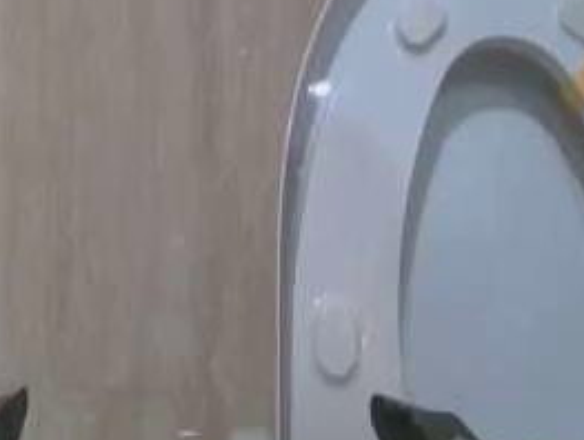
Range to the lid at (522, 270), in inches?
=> ~25.2in
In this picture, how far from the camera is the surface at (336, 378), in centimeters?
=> ~54.6cm
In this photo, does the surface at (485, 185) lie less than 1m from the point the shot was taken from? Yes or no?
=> yes
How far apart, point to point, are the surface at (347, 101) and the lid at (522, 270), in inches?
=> ~7.2in
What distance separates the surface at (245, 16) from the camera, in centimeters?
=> ~86.3cm
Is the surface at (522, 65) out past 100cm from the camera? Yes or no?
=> no
